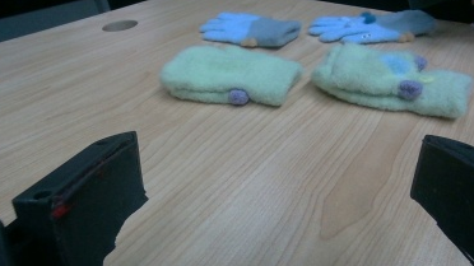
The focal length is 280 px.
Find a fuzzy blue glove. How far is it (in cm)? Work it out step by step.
Position in the image: (366, 28)
Endpoints: (308, 29), (434, 25)
Apparent size = √((434 - 308)² + (29 - 25)²) = 126 px
True size ≈ 14.5 cm
Depth = focal length · true size / apparent size = 280 · 14.5 / 126 = 32.2 cm
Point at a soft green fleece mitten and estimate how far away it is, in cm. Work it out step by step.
Position in the image: (377, 79)
Endpoints: (316, 68), (469, 91)
Apparent size = √((469 - 316)² + (91 - 68)²) = 155 px
True size ≈ 11.3 cm
Depth = focal length · true size / apparent size = 280 · 11.3 / 155 = 20.4 cm
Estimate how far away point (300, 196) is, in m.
0.156
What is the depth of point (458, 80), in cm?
20.9
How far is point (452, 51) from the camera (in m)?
0.291
